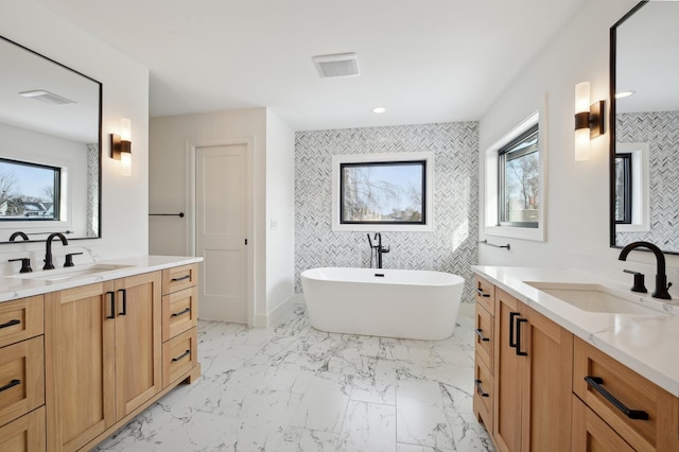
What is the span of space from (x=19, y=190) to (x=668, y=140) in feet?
10.0

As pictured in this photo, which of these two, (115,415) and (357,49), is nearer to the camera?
(115,415)

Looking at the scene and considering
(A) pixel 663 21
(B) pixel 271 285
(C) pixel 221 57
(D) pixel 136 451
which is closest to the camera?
(A) pixel 663 21

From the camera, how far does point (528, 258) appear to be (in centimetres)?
230

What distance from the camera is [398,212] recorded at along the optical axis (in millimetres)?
4000

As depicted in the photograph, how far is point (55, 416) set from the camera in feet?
4.06

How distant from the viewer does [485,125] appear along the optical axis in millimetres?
3408

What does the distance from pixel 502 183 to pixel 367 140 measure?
5.71ft

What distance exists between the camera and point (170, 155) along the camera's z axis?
347 cm

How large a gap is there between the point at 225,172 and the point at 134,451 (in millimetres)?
2627

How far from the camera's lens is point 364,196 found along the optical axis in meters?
4.10

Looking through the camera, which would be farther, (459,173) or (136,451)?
(459,173)

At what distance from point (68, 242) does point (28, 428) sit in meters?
1.08

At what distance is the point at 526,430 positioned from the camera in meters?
1.11

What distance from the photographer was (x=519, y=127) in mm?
2514

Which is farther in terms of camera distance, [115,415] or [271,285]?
[271,285]

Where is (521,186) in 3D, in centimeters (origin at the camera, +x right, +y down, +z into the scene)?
(175, -38, 279)

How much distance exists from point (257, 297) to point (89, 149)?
2.02 metres

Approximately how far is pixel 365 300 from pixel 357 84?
82.2 inches

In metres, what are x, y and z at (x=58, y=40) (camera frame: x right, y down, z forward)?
(-1.71, -1.13, 1.77)

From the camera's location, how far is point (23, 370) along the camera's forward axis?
1.14 metres

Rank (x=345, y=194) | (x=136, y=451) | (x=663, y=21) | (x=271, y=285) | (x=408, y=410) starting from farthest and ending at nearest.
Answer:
1. (x=345, y=194)
2. (x=271, y=285)
3. (x=408, y=410)
4. (x=136, y=451)
5. (x=663, y=21)

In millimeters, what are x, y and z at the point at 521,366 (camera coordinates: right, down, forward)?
(736, 569, 1173)
